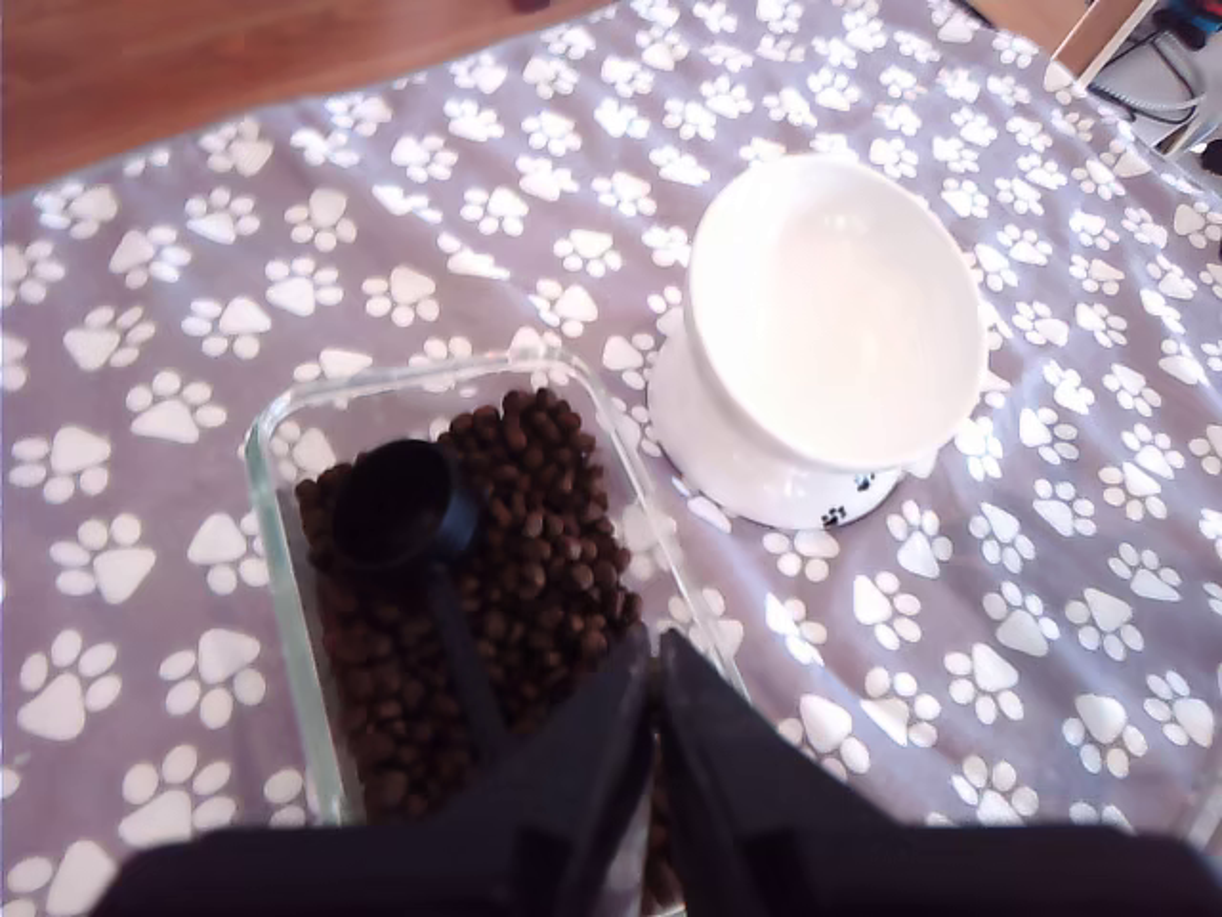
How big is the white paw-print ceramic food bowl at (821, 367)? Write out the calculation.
Real size ≈ 15.2 cm
Edge pixels: (771, 525), (880, 177)
Size in pixels = √((880 - 771)² + (525 - 177)²) = 365 px
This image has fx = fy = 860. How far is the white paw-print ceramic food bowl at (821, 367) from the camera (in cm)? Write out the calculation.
Depth = focal length · real size / size in pixels = 860 · 15.2 / 365 = 35.8 cm
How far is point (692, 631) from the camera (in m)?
0.329
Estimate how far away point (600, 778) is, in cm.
8.9
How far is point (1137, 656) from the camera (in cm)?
36.9
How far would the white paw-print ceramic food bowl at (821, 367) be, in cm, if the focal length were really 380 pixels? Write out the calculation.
Depth = focal length · real size / size in pixels = 380 · 15.2 / 365 = 15.8 cm
